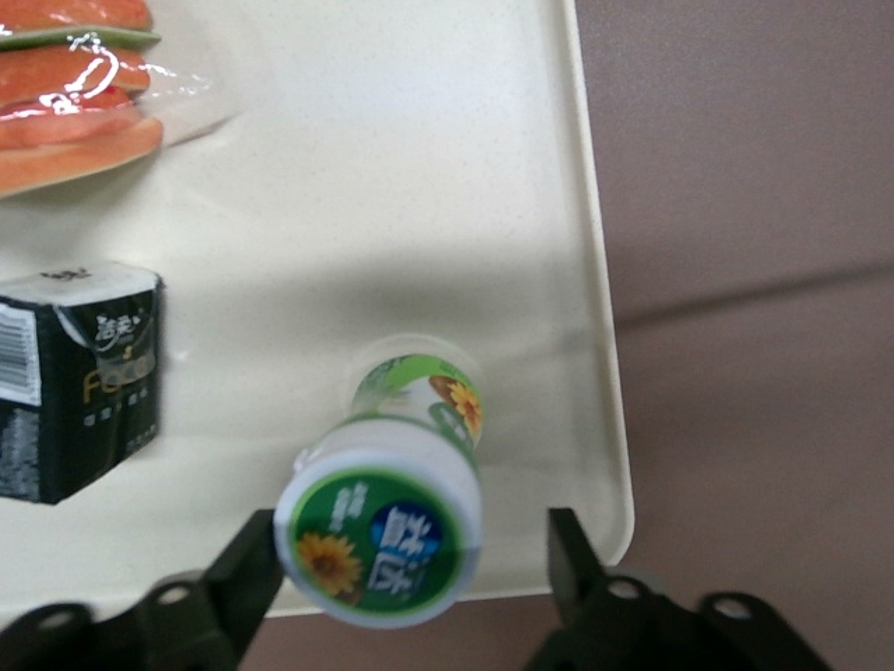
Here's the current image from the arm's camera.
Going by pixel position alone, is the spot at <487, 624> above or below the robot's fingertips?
The spot at <487, 624> appears below the robot's fingertips in the image.
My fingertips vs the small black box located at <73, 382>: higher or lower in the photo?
In the photo, the fingertips appear lower than the small black box located at <73, 382>.
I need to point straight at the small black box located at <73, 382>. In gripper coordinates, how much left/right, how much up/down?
The alignment correction needed for the small black box located at <73, 382> in the end effector's frame is 11.5 cm to the left and 3.5 cm up.
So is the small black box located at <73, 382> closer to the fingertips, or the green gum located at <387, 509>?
In the comparison of the small black box located at <73, 382> and the green gum located at <387, 509>, the gripper's nearest is the green gum.
